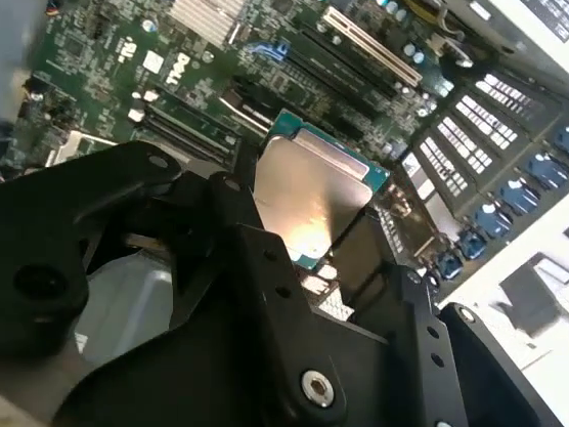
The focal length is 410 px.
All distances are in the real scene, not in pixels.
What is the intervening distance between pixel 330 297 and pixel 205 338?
1.054 feet

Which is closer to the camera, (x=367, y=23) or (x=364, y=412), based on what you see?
(x=364, y=412)

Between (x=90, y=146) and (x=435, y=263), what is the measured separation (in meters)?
0.291

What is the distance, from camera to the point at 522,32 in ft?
0.526

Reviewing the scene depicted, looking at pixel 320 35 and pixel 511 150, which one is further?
pixel 320 35

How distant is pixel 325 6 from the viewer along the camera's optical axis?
0.284 m

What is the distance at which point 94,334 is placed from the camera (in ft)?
1.079

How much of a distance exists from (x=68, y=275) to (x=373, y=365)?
0.059 meters

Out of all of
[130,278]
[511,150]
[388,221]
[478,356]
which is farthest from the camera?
[130,278]

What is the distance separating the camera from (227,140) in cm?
34.0

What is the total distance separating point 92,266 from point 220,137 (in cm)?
26.1

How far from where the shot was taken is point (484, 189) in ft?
0.801

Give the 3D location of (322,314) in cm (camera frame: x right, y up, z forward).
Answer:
(0.8, -2.2, 8.9)

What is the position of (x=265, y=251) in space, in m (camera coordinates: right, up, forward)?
(-0.004, -0.008, 0.087)

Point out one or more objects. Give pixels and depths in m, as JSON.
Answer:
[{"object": "circuit board", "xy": [119, 34], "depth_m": 0.297}]

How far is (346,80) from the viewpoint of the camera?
0.313 meters

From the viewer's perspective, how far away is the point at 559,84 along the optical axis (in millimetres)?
204

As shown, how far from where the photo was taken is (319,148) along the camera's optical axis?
0.135 metres
